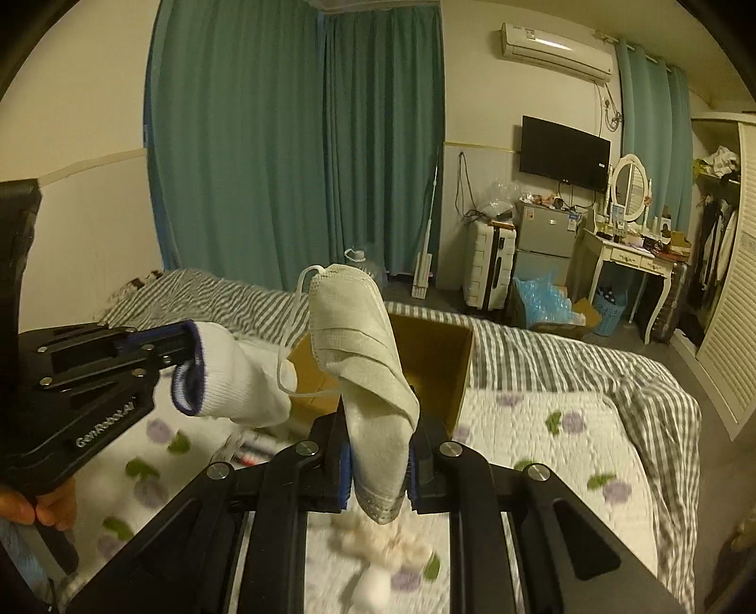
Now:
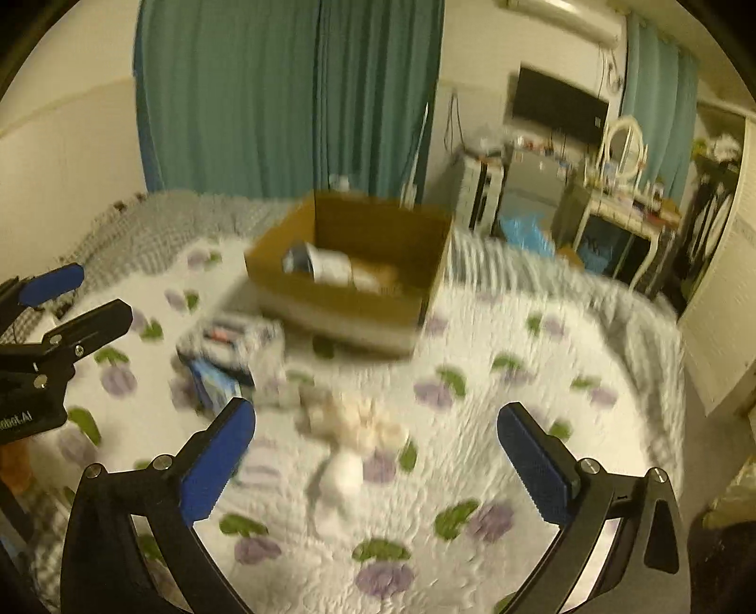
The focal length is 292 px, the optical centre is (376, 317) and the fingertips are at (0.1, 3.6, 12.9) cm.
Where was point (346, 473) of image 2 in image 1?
[376, 588]
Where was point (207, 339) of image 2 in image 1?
[237, 462]
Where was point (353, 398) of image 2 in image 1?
[381, 526]
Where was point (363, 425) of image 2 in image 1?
[391, 547]
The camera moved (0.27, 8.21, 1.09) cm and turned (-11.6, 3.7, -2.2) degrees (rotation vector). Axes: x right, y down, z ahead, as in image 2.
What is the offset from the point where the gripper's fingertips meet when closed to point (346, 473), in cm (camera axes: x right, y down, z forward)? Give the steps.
Match in image 1: (376, 588)
Lens distortion: too large to triangulate
Depth ≈ 23.9 cm
Right of the camera ≈ -2.8 cm
Down from the camera ≈ 14.3 cm
From the fingertips = (right, down, depth) - fingertips = (-2.8, 14.3, 23.9) - (0.1, 3.6, 12.9) = (-2.9, 10.7, 11.0) cm
Is that point where the fingertips would close? no
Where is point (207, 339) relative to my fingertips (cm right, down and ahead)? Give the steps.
Match in image 1: (237, 462)
Lens distortion: too large to triangulate
Depth ≈ 29.0 cm
Right of the camera ≈ -19.2 cm
Down from the camera ≈ 2.6 cm
From the fingertips = (right, down, depth) - fingertips = (-19.2, 2.6, 29.0) - (0.1, 3.6, 12.9) = (-19.3, -1.0, 16.1) cm
Is that point where the fingertips would close? no
